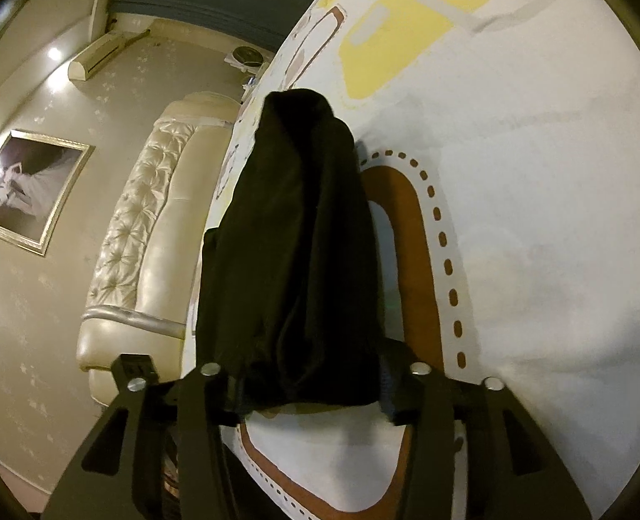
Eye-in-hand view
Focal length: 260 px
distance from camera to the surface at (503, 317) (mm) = 67
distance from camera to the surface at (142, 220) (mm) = 1065
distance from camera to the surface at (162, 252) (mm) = 1023
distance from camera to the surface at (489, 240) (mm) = 78
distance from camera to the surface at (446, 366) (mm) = 81
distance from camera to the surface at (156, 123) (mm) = 1315
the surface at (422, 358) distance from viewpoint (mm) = 91
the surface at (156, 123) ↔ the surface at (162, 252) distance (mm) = 1037
